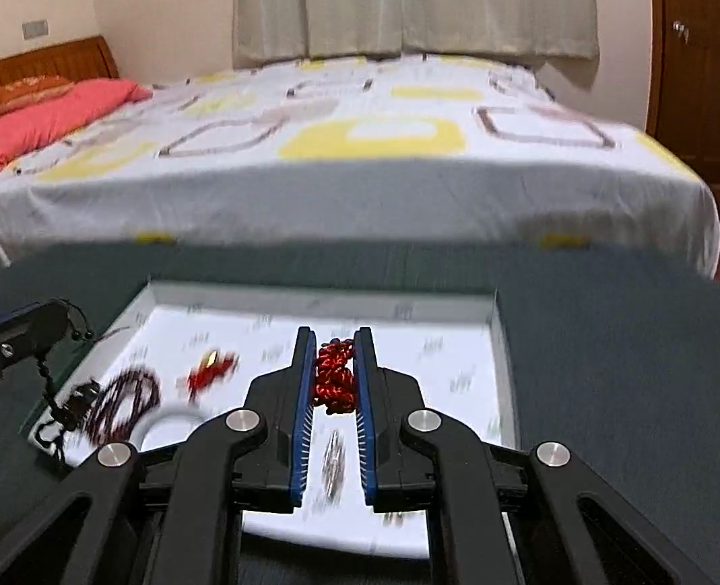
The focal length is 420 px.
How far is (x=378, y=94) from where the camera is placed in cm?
88.4

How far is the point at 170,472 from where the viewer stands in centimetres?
7.1

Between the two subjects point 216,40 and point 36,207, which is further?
point 216,40

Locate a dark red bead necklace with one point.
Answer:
(126, 400)

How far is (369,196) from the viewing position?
500mm

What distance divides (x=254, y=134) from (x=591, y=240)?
0.570 metres

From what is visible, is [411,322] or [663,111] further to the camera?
[663,111]

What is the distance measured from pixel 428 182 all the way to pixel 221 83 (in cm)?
130.7

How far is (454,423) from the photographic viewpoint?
82 mm

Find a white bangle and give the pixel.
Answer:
(162,424)

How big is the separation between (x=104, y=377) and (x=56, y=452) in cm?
9.1

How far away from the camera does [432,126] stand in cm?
60.1

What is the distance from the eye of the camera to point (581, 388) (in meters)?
0.284

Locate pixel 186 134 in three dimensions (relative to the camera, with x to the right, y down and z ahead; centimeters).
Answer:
(-35.8, -32.0, 75.6)

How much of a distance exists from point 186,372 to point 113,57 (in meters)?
2.307

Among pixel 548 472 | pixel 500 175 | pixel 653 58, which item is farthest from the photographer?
pixel 653 58

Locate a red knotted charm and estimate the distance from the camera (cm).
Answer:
(333, 376), 12.9 cm

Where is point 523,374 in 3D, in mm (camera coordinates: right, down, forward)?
(128, 67, 305)

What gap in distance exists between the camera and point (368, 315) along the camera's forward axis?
35.3 cm

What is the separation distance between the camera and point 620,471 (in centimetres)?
21.8

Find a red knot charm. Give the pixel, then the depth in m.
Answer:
(210, 365), 0.323 m
